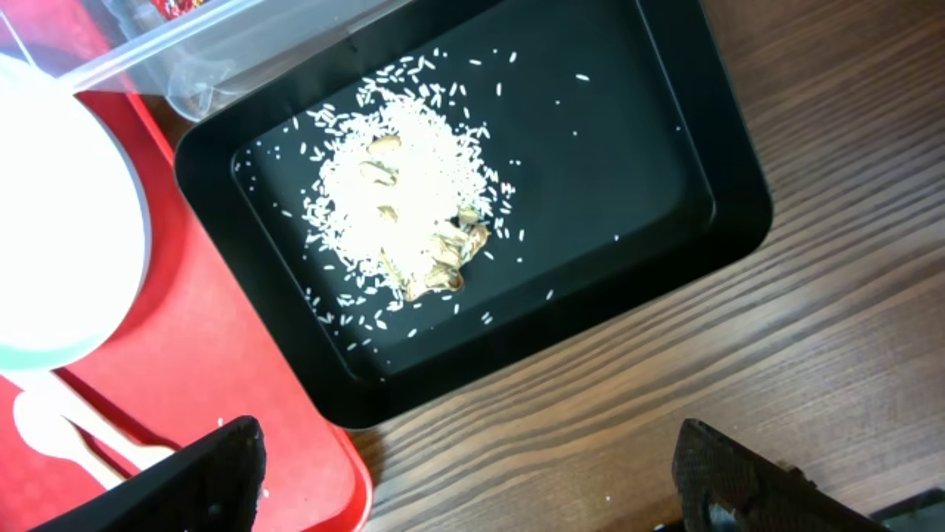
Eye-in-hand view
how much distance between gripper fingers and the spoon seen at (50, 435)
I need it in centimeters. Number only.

36.4

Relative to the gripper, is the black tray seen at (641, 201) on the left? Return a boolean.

false

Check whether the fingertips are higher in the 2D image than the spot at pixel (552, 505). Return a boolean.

true

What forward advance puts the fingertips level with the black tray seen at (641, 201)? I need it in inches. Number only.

7.8

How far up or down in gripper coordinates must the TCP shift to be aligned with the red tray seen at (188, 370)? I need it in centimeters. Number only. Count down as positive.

11.8

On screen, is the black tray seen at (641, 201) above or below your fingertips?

above

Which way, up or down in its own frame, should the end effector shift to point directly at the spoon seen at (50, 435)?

down

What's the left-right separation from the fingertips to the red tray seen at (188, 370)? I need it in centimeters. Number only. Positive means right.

-18.2

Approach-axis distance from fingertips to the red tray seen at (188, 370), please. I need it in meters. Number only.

0.178

